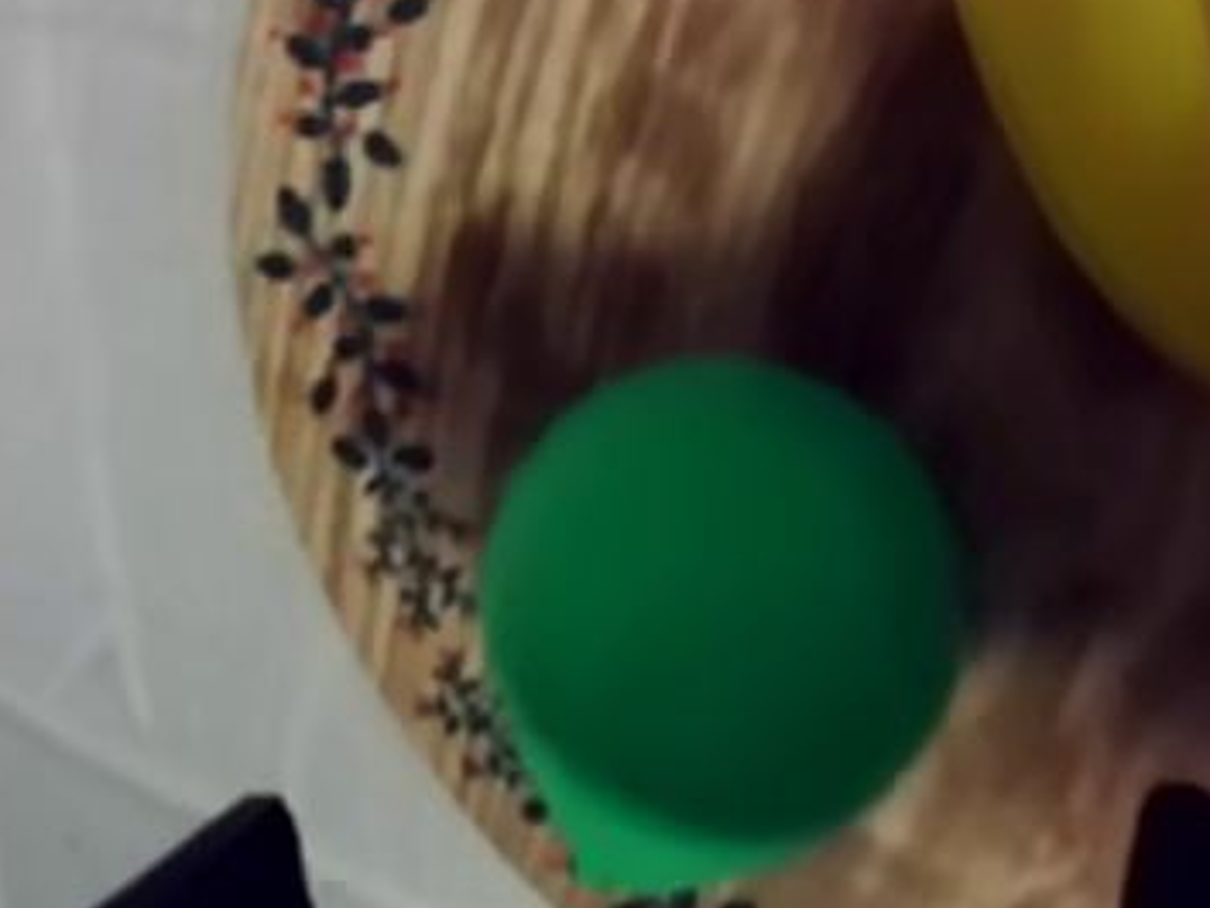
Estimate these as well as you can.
[request] Width of the green pear please. (Unit: centimeters)
[reply] 6.2 centimeters.
[request] What's the camera's distance to the green pear? (Unit: centimeters)
[reply] 15.3 centimeters.
